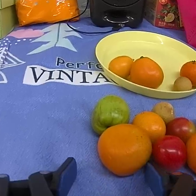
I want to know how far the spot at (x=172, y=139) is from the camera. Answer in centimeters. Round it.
around 15 cm
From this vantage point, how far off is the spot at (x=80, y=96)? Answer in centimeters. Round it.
around 24 cm
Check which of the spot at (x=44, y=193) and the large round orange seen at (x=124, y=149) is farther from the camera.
the large round orange seen at (x=124, y=149)
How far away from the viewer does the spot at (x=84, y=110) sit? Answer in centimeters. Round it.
around 22 cm
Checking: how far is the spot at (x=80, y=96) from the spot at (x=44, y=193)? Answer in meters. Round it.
around 0.16 m
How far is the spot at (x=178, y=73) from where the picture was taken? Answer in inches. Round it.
around 12 in
